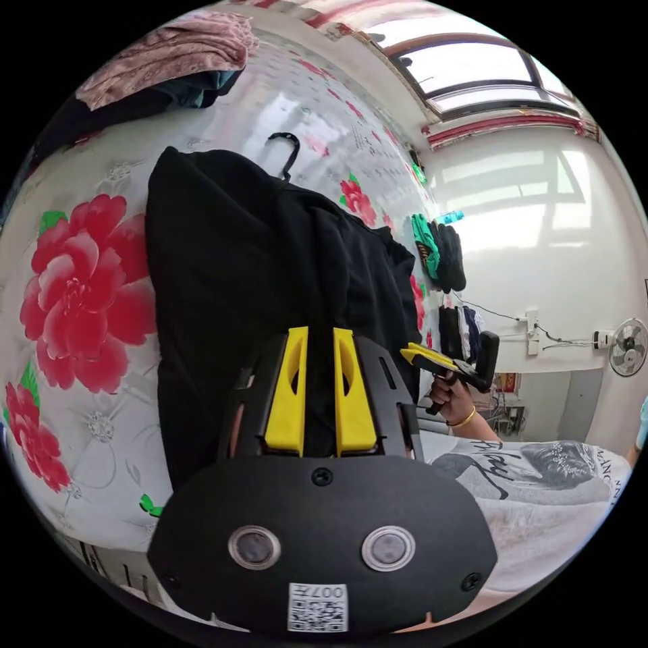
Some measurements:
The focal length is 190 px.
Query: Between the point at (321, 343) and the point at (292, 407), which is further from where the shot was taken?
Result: The point at (321, 343).
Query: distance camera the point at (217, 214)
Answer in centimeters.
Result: 14.4 centimeters.
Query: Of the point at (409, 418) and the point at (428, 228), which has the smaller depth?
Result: The point at (409, 418).
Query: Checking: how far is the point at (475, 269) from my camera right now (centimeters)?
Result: 110.2 centimeters.
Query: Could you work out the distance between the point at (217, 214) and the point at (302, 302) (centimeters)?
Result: 12.9 centimeters.
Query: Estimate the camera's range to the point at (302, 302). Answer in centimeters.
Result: 21.0 centimeters.
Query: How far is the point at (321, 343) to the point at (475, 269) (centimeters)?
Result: 148.3 centimeters.
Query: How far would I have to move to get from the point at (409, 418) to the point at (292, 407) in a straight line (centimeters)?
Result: 4.8 centimeters.
